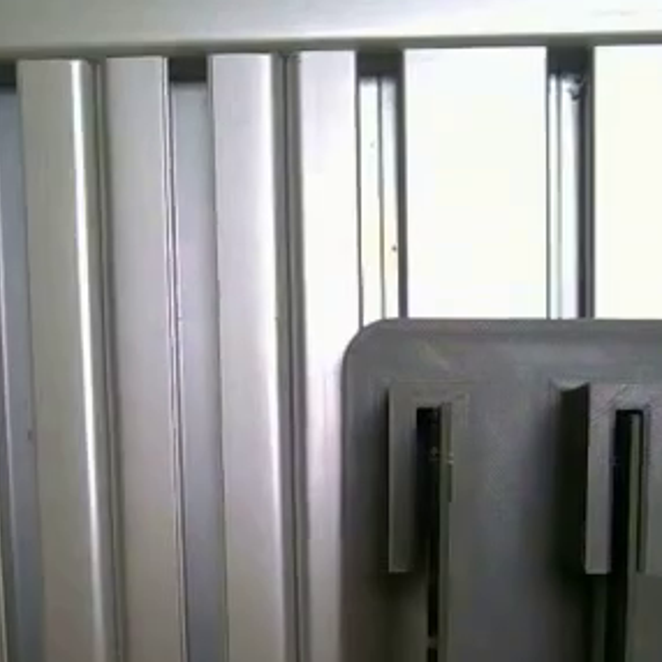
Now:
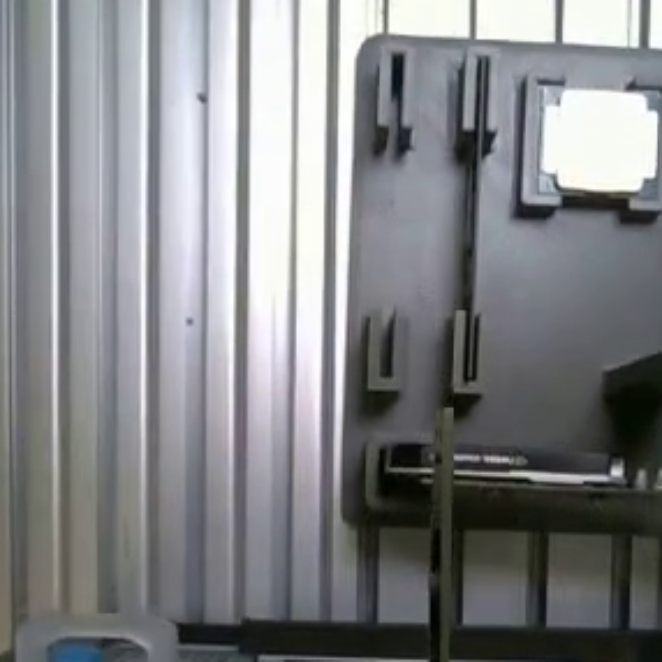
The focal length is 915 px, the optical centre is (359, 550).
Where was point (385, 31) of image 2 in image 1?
[402, 312]
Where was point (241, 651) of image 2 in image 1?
out of view
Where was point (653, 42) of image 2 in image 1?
out of view
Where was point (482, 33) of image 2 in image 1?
[607, 299]
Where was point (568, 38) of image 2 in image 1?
out of view
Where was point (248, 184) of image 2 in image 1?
[134, 633]
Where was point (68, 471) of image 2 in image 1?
out of view
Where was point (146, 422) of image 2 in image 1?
out of view
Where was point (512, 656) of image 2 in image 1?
out of view
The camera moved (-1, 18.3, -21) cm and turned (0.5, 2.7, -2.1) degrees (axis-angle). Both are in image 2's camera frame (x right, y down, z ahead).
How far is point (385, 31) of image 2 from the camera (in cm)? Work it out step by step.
In image 1: (402, 312)
Lens distortion: small
Corrected for the turn = (402, 312) rotated by (-0.5, -2.7, 2.1) degrees = (367, 322)
Parallax in y = 322 − 31 = 291 px
Pixels from centre = 322 − 550 = -228 px
Depth = (focal length × move down − pixels from centre × move ahead) ÷ parallax = (915 × 18.3 − (-228) × (-21)) ÷ 291 = (16744.5 − 4788) ÷ 291 = 11956.5 ÷ 291 = 41.1 cm
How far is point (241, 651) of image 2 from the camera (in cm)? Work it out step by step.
In image 1: out of view, so can't triangulate
Depth ≈ 40.6 cm
